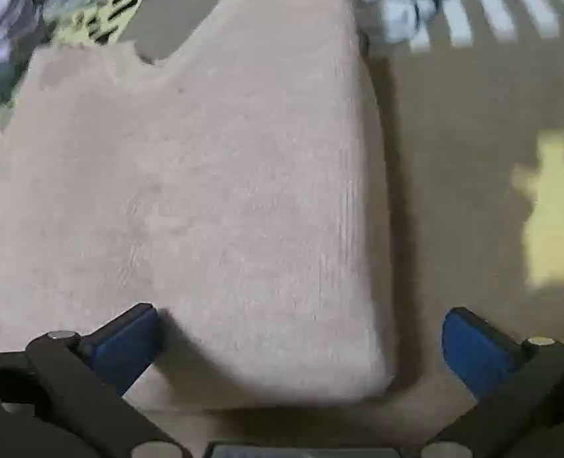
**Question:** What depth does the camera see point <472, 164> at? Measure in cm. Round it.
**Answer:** about 18 cm

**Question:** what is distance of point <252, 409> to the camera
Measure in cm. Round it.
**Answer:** about 15 cm

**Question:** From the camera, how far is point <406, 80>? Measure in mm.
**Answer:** about 224 mm

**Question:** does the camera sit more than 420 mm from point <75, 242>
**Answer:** no

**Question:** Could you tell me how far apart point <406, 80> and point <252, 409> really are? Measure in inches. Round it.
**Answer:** about 6 in

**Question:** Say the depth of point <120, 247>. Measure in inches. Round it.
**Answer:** about 7 in

